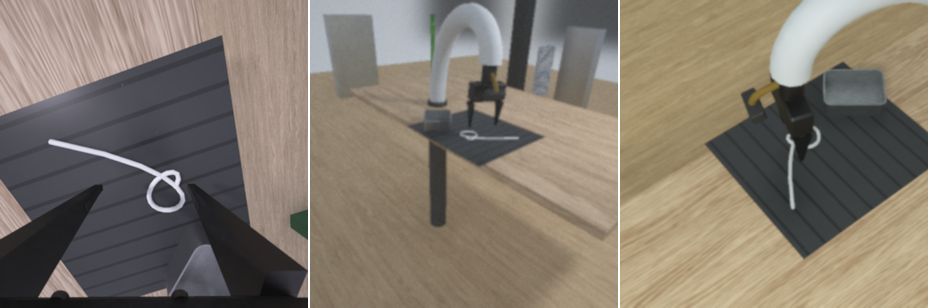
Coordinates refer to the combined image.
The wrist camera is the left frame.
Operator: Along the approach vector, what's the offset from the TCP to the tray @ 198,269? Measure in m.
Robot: Around 0.050 m to go.
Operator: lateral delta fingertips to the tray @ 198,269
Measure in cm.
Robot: For the tray @ 198,269: 9.5 cm to the right.
